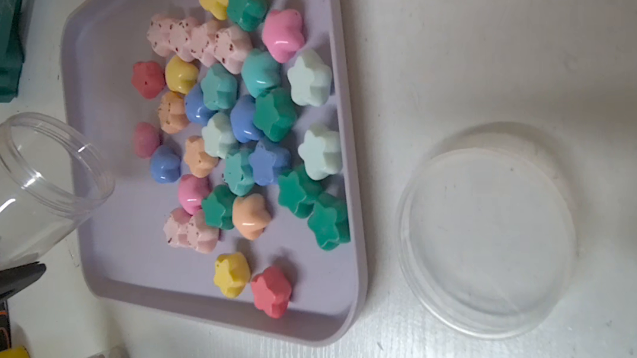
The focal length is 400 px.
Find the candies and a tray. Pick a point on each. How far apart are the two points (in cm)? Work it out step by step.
Candies: at (245, 112), depth ≈ 21.3 cm
Tray: at (344, 310), depth ≈ 19.5 cm
Offset across the image ≈ 10.7 cm
Depth offset = 21.3 − 19.5 = 1.8 cm
Distance = √(offset across the image² + depth offset²) = √(10.7² + 1.8²) = 10.9 cm
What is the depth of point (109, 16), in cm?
31.8
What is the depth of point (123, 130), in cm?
31.5
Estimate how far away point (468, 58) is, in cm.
15.3
